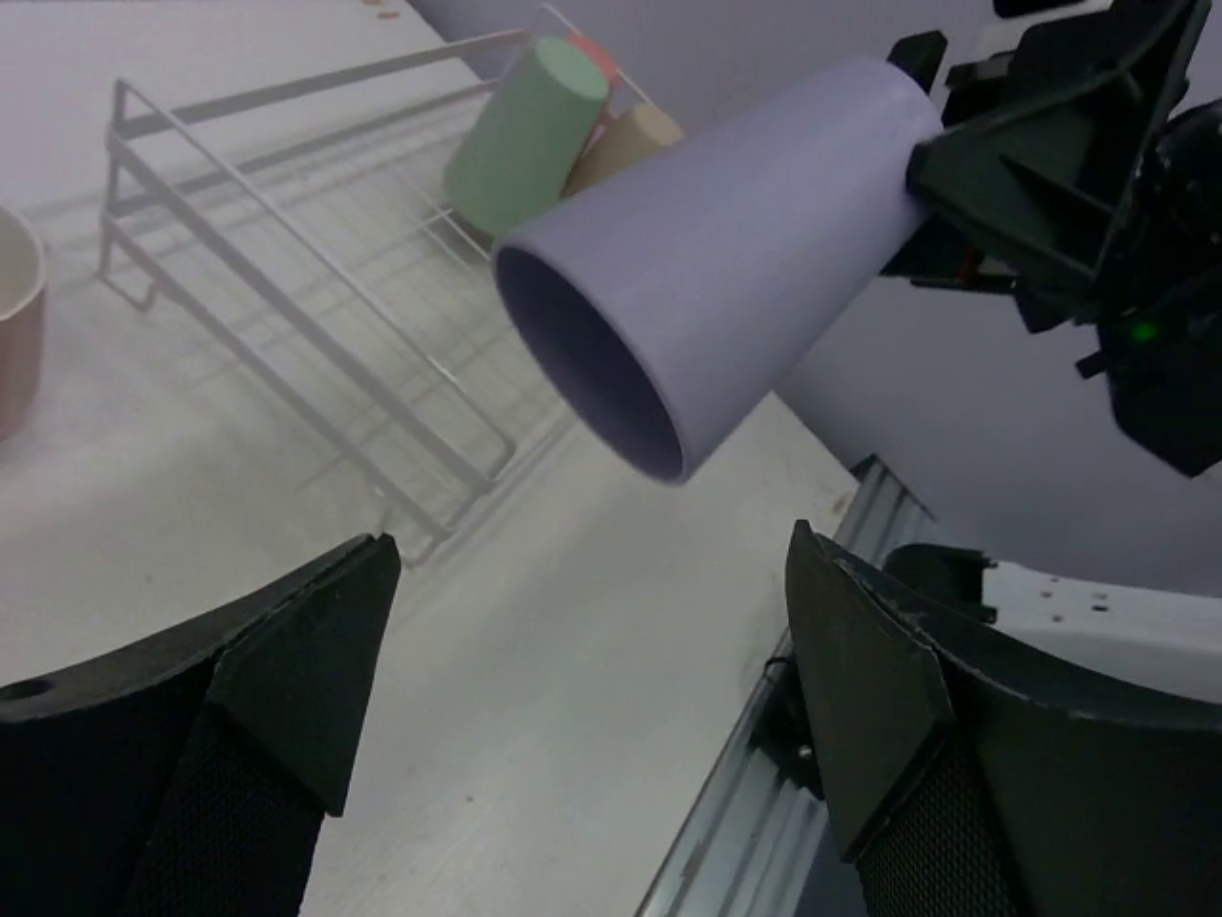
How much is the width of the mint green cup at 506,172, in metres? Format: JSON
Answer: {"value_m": 0.074}
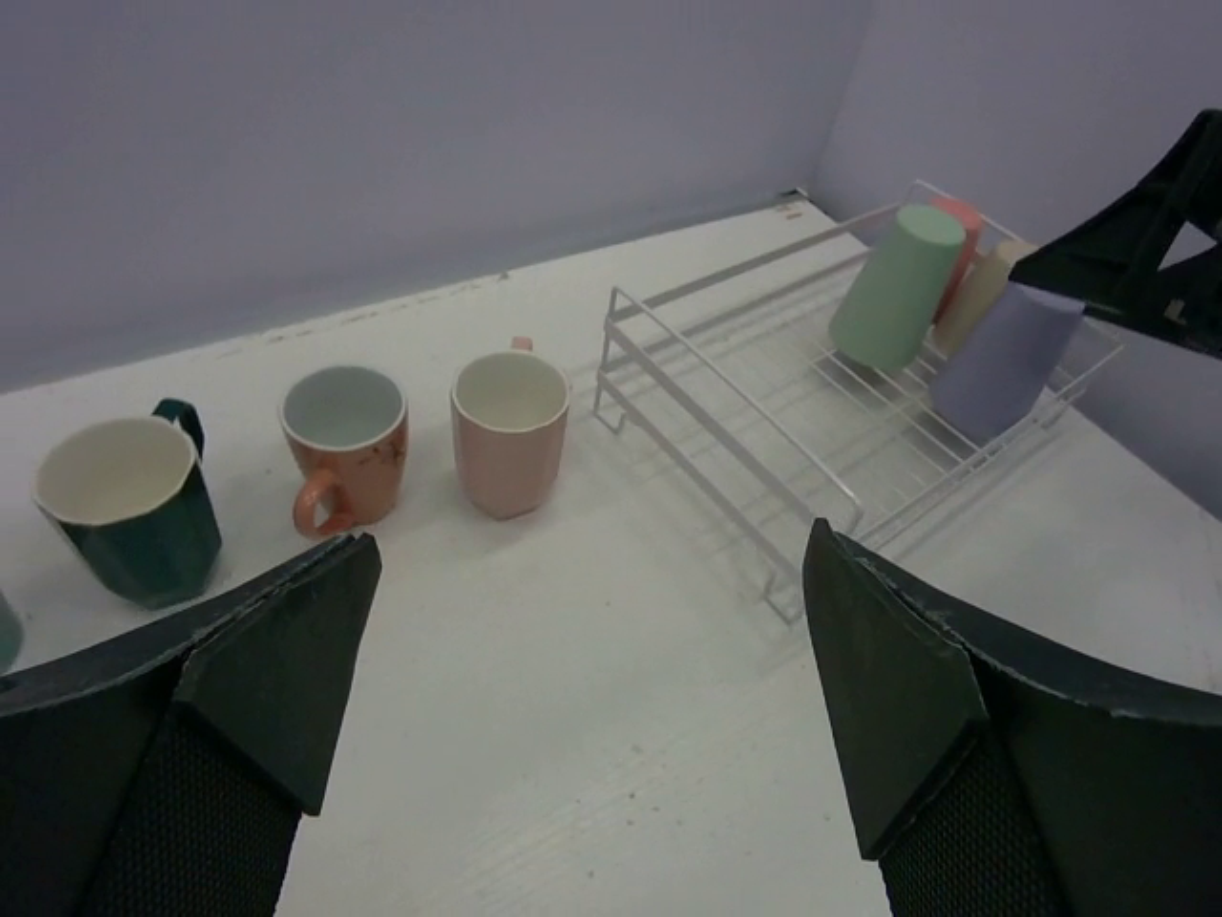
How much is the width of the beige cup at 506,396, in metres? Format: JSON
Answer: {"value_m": 0.075}
